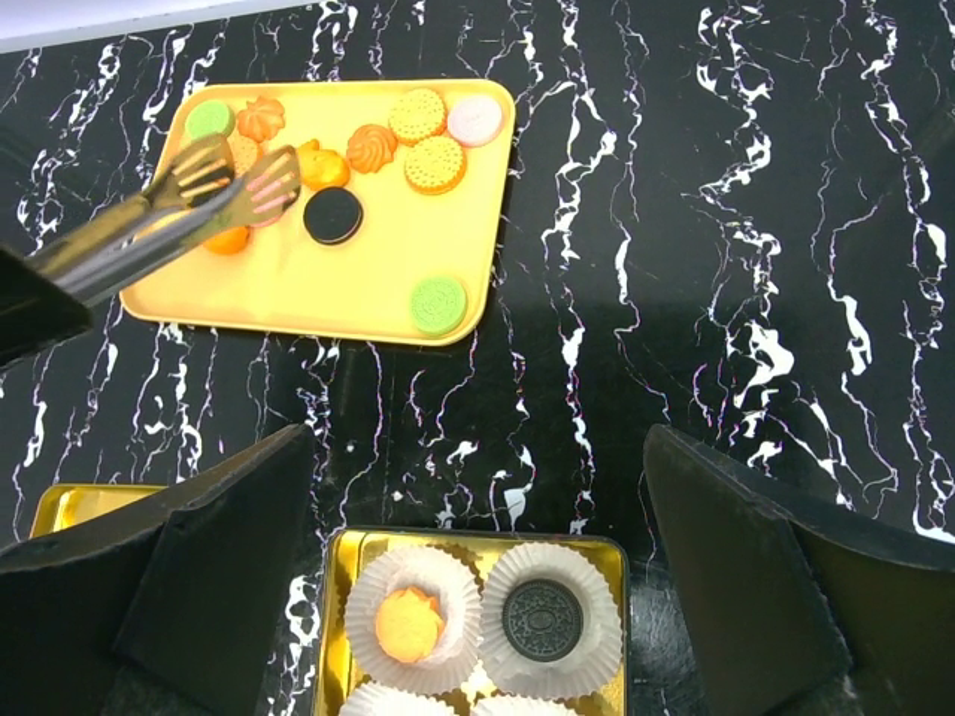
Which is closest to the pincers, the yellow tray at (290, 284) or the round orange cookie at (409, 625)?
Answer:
the round orange cookie
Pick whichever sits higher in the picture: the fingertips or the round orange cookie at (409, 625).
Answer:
the fingertips
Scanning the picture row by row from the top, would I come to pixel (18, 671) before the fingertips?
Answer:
no
